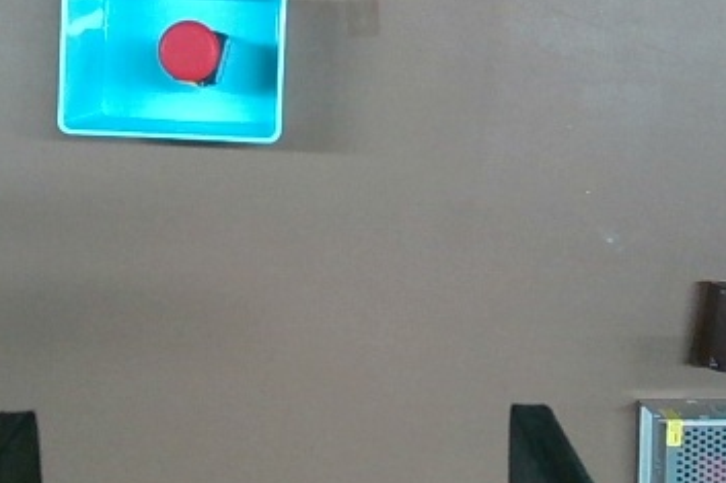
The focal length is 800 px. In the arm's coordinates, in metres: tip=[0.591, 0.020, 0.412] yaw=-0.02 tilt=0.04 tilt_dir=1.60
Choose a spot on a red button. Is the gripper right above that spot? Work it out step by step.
Red button: at (188, 46)
Where the gripper would land: (317, 185)
Offset right in the image ~ -0.077 m
Offset up in the image ~ 0.098 m
Image right, in the arm's axes = (cos(yaw), sin(yaw)) = (cos(-0.02), sin(-0.02)) = (1.000, -0.020)
Image up, in the arm's axes = (-sin(yaw), cos(yaw)) = (0.020, 1.000)
Move = offset right * image right + offset up * image up = -0.077 * (1.000, -0.020) + 0.098 * (0.020, 1.000) = (-0.075, 0.100) m
Target = tip + move = (0.591, 0.020) + (-0.075, 0.100) = (0.516, 0.120) m
Distance to move = sqrt((-0.075)**2 + 0.100**2) = 0.125 m
Lined up (within 0.02 m)? 0.125 >= 0.02, so no
